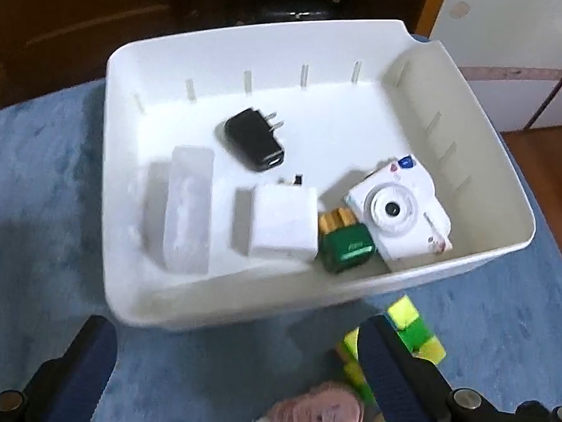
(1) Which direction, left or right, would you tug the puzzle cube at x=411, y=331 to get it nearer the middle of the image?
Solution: left
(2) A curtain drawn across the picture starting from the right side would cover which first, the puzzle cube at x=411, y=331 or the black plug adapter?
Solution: the puzzle cube
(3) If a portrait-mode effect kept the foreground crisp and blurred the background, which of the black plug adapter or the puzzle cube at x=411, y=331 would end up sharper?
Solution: the puzzle cube
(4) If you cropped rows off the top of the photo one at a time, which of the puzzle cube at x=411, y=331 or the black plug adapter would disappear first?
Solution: the black plug adapter
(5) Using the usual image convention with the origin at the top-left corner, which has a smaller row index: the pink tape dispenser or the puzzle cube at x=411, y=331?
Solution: the puzzle cube
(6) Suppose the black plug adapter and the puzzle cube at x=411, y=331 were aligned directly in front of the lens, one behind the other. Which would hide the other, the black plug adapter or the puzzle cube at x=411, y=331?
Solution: the puzzle cube
